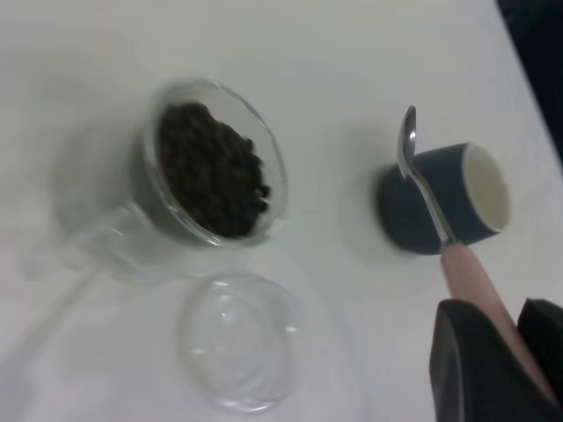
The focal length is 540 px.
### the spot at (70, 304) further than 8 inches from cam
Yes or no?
Yes.

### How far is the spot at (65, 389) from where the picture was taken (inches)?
10.7 inches.

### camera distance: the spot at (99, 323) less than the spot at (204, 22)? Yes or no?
Yes.

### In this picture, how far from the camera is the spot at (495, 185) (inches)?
18.5 inches.

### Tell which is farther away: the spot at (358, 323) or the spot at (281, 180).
The spot at (358, 323).

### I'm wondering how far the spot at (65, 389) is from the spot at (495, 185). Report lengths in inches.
14.5 inches.

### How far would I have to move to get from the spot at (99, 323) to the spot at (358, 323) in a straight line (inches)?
8.4 inches.

